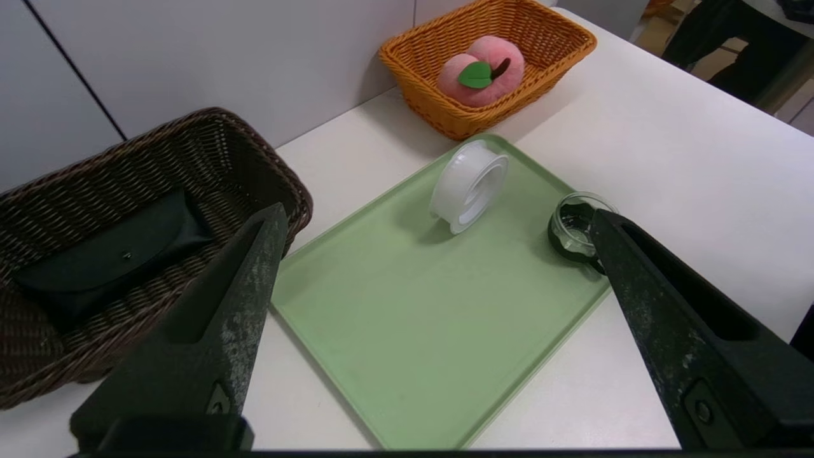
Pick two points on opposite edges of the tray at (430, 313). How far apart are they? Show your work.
Real size ≈ 27.2 cm
Edges: (382, 195), (526, 380)
Apparent size = √((526 - 382)² + (380 - 195)²) = 234 px
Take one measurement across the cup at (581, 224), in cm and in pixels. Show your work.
Real size ≈ 8.5 cm
Edges: (574, 260), (588, 192)
Apparent size = √((588 - 574)² + (260 - 192)²) = 69 px
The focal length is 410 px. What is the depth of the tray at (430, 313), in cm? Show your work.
Depth = focal length · real size / apparent size = 410 · 27.2 / 234 = 47.7 cm
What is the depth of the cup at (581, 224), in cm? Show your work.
Depth = focal length · real size / apparent size = 410 · 8.5 / 69 = 50.5 cm
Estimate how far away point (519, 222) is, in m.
0.514
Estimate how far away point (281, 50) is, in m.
0.479
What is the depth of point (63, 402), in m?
0.382
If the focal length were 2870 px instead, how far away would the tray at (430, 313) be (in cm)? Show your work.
Depth = focal length · real size / apparent size = 2870 · 27.2 / 234 = 333.6 cm
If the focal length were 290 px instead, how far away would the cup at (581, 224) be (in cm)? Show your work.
Depth = focal length · real size / apparent size = 290 · 8.5 / 69 = 35.7 cm
